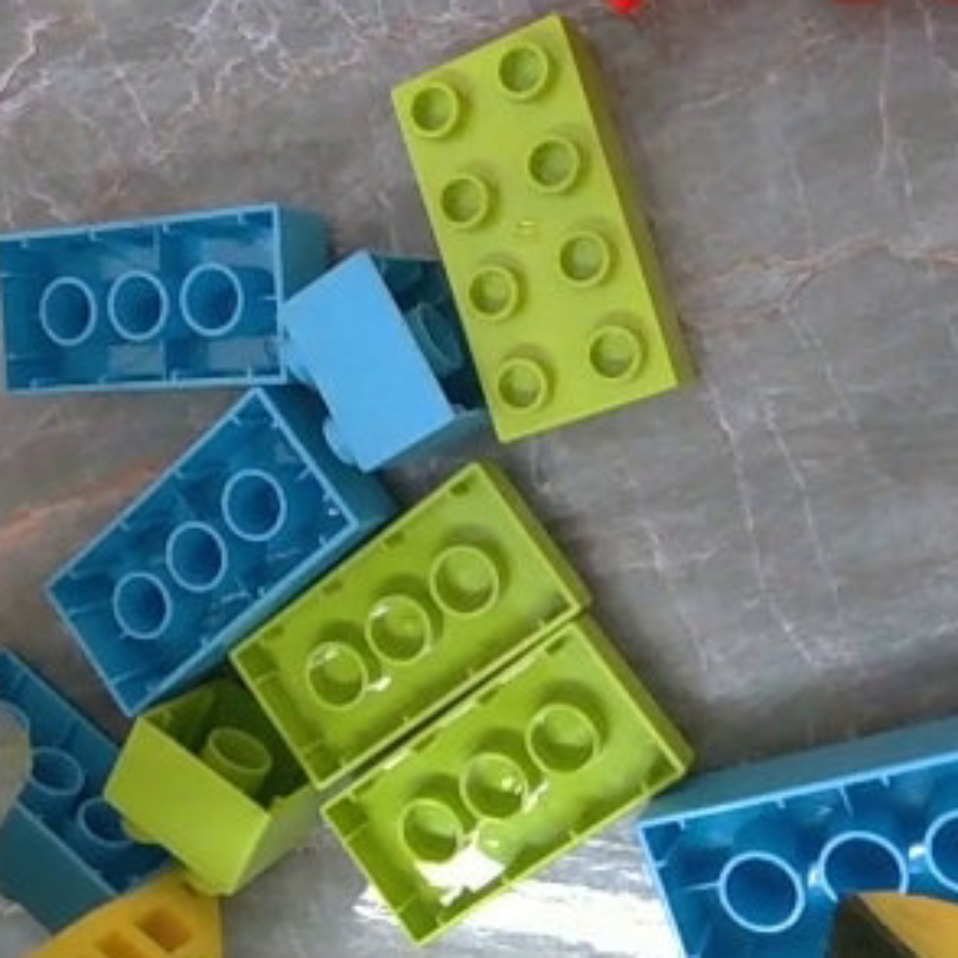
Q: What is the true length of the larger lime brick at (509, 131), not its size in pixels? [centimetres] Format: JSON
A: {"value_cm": 6.2}
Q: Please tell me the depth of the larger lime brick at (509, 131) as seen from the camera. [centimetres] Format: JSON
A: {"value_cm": 20.9}
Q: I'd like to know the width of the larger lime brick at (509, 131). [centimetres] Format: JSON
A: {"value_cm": 3.2}
